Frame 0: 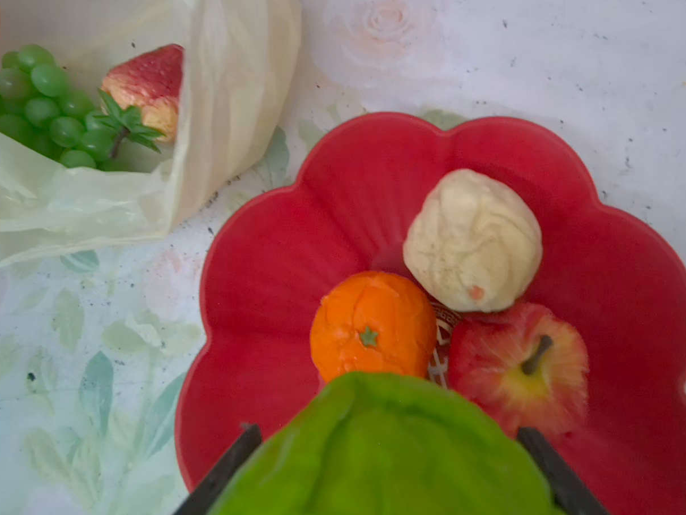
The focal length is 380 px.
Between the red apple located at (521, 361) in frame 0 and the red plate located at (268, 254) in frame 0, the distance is 14 cm.
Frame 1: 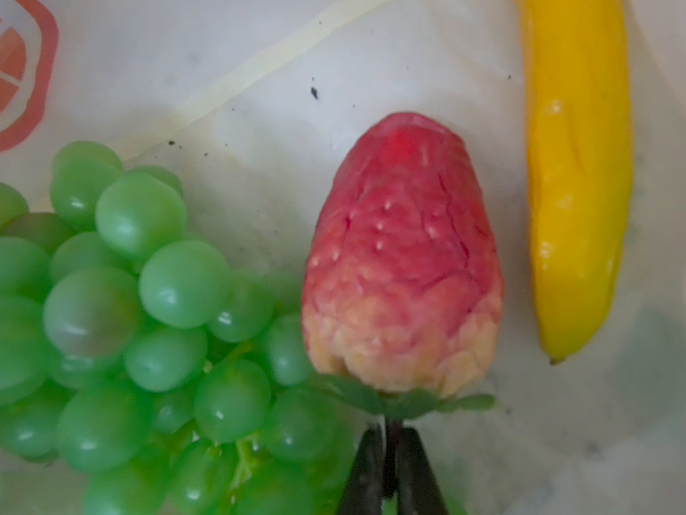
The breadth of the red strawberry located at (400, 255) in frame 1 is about 5 cm.
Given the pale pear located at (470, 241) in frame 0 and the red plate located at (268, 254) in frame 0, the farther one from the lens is the red plate.
